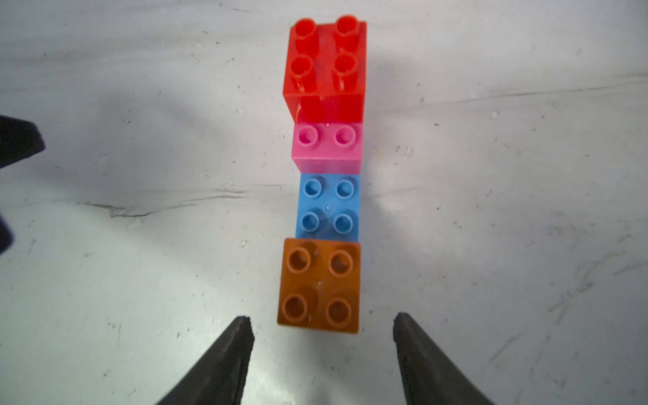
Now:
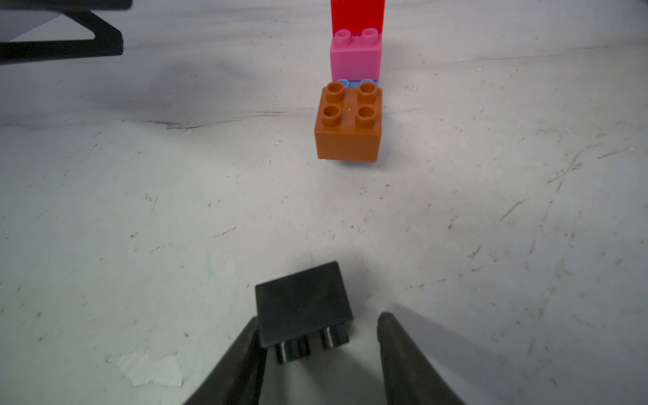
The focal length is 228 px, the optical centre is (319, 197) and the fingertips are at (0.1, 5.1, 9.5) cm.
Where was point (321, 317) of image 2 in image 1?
out of view
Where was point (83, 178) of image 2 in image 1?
[31, 293]
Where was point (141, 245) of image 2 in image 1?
[116, 386]
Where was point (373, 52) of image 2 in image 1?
[349, 162]
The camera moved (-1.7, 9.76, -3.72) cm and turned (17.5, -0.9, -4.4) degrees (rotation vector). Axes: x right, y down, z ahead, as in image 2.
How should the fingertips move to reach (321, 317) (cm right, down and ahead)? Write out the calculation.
Match in image 1: out of view, so can't triangulate
Estimated depth ≈ 7.9 cm
Right of the camera ≈ 0.1 cm
Down from the camera ≈ 3.9 cm
Offset = (right, down, depth) − fingertips = (0.1, 3.9, 7.9) − (0.1, 5.1, 9.5) = (0.0, -1.2, -1.6) cm
Between the fingers? maybe
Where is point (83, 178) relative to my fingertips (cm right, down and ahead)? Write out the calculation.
Match in image 1: (31, 293)
Lens distortion: small
Corrected for the turn = (31, 293) rotated by (-17.5, 0.9, 4.4) degrees = (-22, 358)
Disparity in y = 358 − 178 = 180 px
Pixels from centre = 358 − 197 = 161 px
Depth = (focal length × move down − pixels from centre × move ahead) / disparity = (228 × 9.76 − 161 × (-3.72)) / 180 = (2225.28 − (-598.92)) / 180 = 2824.2 / 180 = 15.7 cm
Right of the camera = (x − centre x) × depth / focal length = (83 − 319) × 15.7 / 228 = -16.3 cm
Down from the camera = (y − centre y) × depth / focal length = (178 − 197) × 15.7 / 228 = -1.3 cm
Offset = (right, down, depth) − fingertips = (-16.3, -1.3, 15.7) − (0.1, 5.1, 9.5) = (-16.4, -6.4, 6.2) cm
Between the fingers? no
